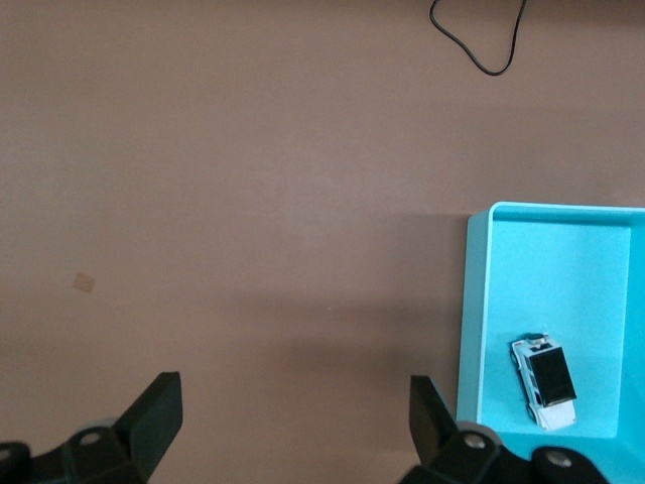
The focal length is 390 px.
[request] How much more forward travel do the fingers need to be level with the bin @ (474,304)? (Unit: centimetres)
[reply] 31.5
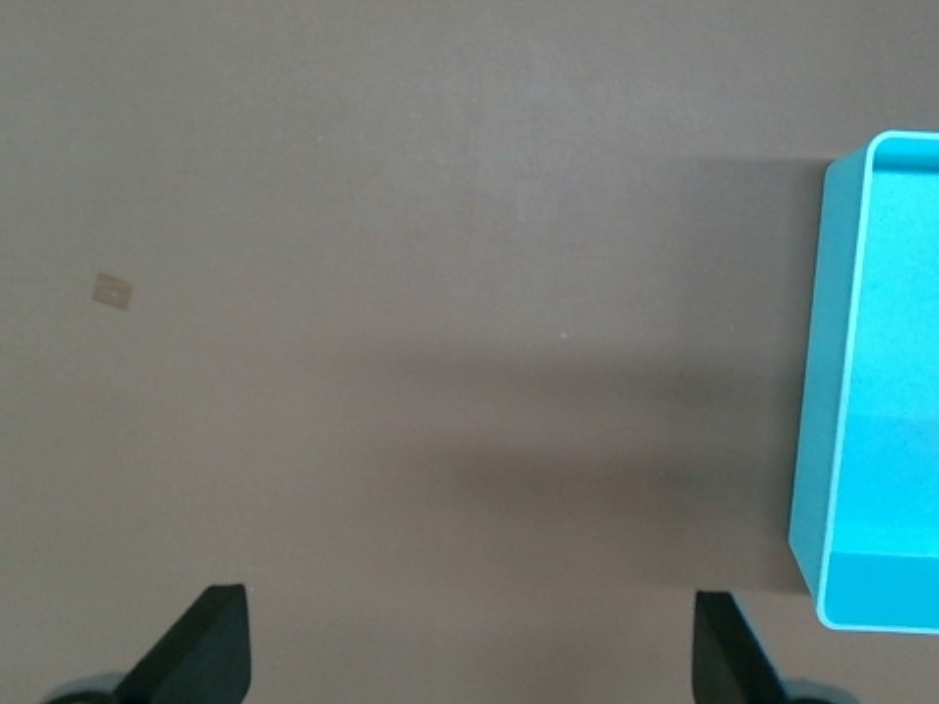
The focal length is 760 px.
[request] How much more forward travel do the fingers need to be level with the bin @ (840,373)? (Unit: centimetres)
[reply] 31.6
